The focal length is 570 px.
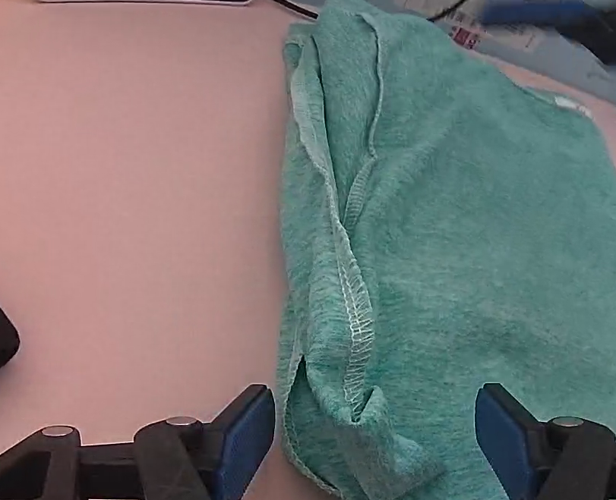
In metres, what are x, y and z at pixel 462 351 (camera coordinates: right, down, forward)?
(0.054, 0.036, 0.194)

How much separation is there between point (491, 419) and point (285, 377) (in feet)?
0.257

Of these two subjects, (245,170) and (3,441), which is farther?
(245,170)

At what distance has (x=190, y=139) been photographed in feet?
0.812

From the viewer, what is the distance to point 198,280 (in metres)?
0.203

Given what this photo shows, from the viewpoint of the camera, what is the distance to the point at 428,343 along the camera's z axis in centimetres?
19.1

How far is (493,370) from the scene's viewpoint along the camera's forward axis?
0.196m

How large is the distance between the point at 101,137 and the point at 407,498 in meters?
0.186

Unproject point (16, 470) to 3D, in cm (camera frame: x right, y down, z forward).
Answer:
(-5.1, 3.7, 8.3)

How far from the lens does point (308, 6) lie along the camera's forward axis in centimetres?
36.5

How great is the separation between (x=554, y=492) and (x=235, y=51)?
285 millimetres

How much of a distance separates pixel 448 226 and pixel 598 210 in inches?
4.61

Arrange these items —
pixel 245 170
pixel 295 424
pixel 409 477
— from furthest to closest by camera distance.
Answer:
pixel 245 170
pixel 295 424
pixel 409 477

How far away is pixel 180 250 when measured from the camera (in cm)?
20.9

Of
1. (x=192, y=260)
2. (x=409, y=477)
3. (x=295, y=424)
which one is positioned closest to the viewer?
(x=409, y=477)

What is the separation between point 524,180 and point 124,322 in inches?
8.02

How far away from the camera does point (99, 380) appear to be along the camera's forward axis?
0.549 ft

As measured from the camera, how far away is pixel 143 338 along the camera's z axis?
0.182 meters

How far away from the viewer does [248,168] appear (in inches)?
9.75

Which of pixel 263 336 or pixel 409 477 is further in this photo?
pixel 263 336

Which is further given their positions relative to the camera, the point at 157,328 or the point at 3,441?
the point at 157,328

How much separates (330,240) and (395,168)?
0.066 m

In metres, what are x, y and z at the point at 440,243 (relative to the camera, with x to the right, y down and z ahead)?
(0.054, -0.003, 0.227)
